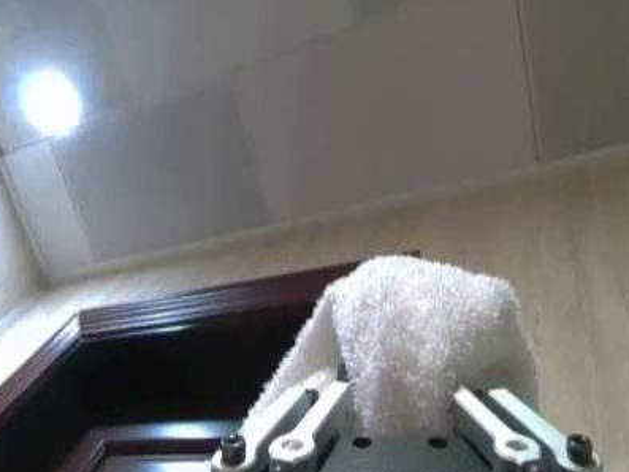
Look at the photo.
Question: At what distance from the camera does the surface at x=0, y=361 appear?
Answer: 51.2 inches.

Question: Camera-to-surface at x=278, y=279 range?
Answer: 38.6 inches.

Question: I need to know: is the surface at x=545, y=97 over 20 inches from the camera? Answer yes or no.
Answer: Yes.

